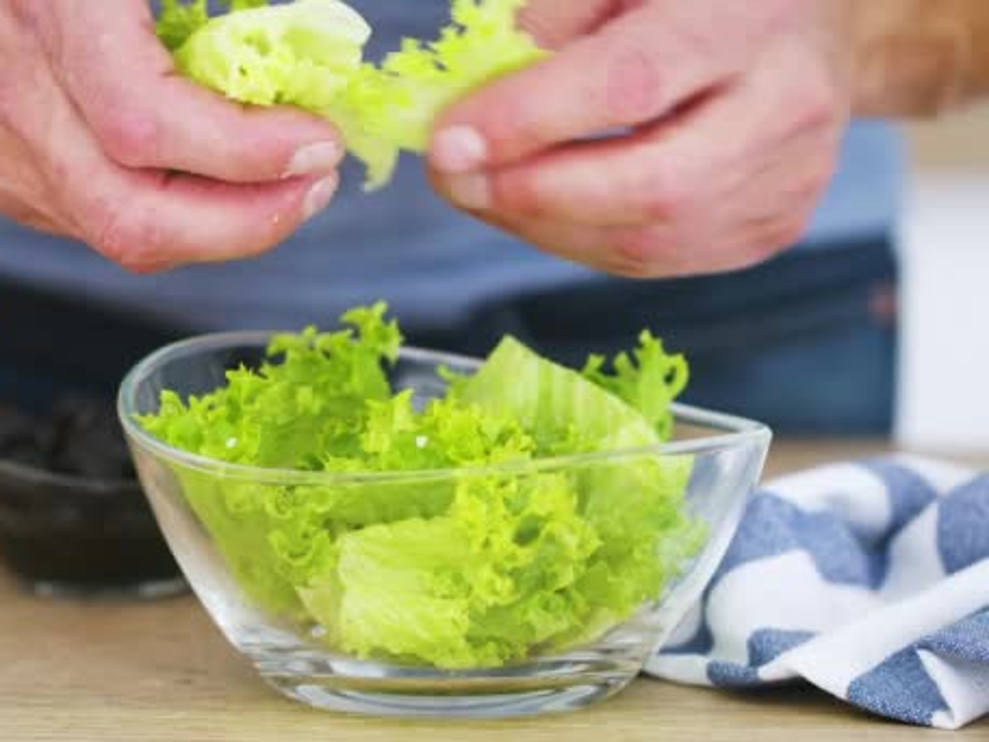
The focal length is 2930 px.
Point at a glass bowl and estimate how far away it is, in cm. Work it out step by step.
Position in the image: (424, 599)
Endpoints: (163, 528), (710, 573)
Size in pixels = √((710 - 163)² + (573 - 528)²) = 549 px
Real size ≈ 15.5 cm
Distance = focal length · real size / size in pixels = 2930 · 15.5 / 549 = 82.7 cm
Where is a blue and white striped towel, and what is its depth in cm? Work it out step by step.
Position in the image: (851, 593)
Endpoints: (647, 667), (985, 563)
Size in pixels = √((985 - 647)² + (667 - 563)²) = 354 px
Real size ≈ 10.8 cm
Distance = focal length · real size / size in pixels = 2930 · 10.8 / 354 = 89.4 cm
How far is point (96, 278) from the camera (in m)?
1.271
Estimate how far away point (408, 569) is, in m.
0.809
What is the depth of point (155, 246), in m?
0.853
